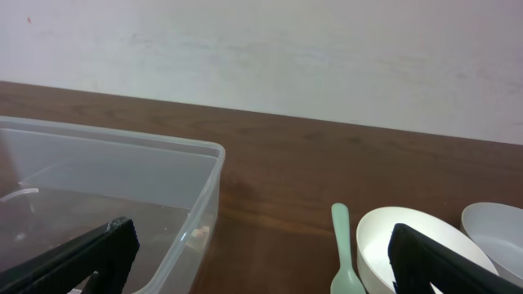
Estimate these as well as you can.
Horizontal and vertical move so the jaws point at the mint-green spoon in inches?
right: 3.3 inches, then down: 6.1 inches
Is the container seen at (87,175) inside 7 inches of the manipulator's finger tips?
no
How far to the side of the end effector does the white bowl seen at (377,224) lie in inches?
right: 5.0 inches
